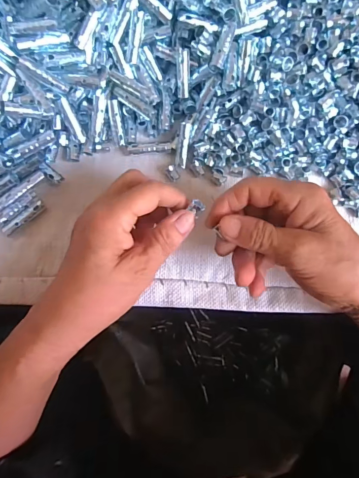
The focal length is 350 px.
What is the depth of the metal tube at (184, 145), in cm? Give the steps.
Opposite edges: (187, 120), (180, 168)
Real size ≈ 4.3 cm
Size in pixels = √((187 − 180)² + (168 − 120)²) = 49 px
Depth = focal length × real size ÷ size in pixels = 350 × 4.3 ÷ 49 = 30.7 cm
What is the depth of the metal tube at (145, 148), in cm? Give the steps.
Opposite edges: (122, 150), (173, 147)
Real size ≈ 4.6 cm
Size in pixels = √((173 − 122)² + (150 − 147)²) = 51 px
Depth = focal length × real size ÷ size in pixels = 350 × 4.6 ÷ 51 = 31.6 cm
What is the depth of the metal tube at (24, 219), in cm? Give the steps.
Opposite edges: (0, 230), (44, 204)
Real size ≈ 4.2 cm
Size in pixels = √((44 − 0)² + (230 − 204)²) = 51 px
Depth = focal length × real size ÷ size in pixels = 350 × 4.2 ÷ 51 = 28.8 cm
